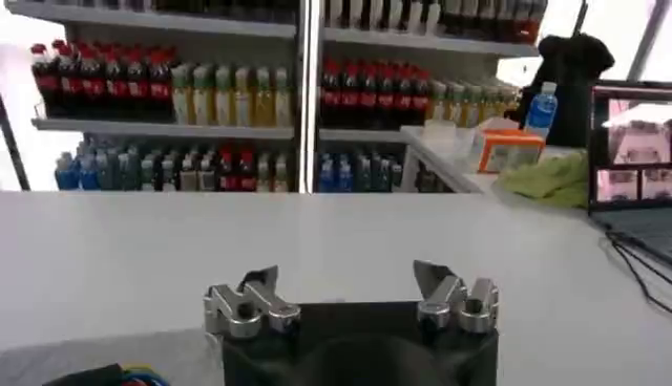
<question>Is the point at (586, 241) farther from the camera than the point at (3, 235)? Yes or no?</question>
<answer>Yes</answer>
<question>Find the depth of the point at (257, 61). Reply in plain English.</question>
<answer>In this image, the depth of the point at (257, 61) is roughly 60.9 inches.</answer>
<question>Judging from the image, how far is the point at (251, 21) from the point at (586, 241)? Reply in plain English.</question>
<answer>The distance separating the point at (251, 21) and the point at (586, 241) is roughly 45.7 inches.</answer>
